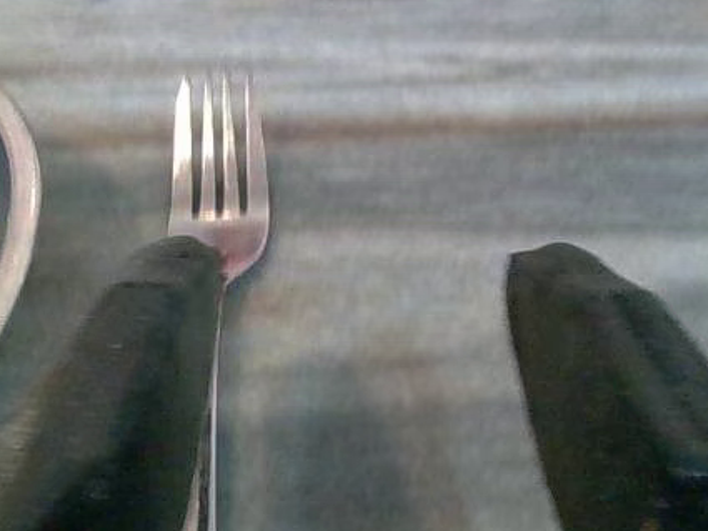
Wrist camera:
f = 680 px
camera distance: point x=212, y=160 less than point x=645, y=352?
a: Yes b: No
b
What's the spatial distance between point x=182, y=445 and point x=455, y=97?
a: 11 inches b: 6 inches
b
distance from point x=555, y=468 to point x=307, y=257?
a: 3 inches b: 6 inches c: 10 inches
a
Which sits further from the lens, point x=410, y=177 or point x=182, y=445?
a: point x=182, y=445 b: point x=410, y=177
b
How far away from the viewer does point x=555, y=468 sit?
a: 3 inches b: 2 inches
a
Compute the norm of the vector from point x=410, y=177 to point x=212, y=160.
a: 2 inches b: 1 inch
a
Does point x=455, y=97 lie beyond 10 inches of the camera?
a: Yes b: No
b
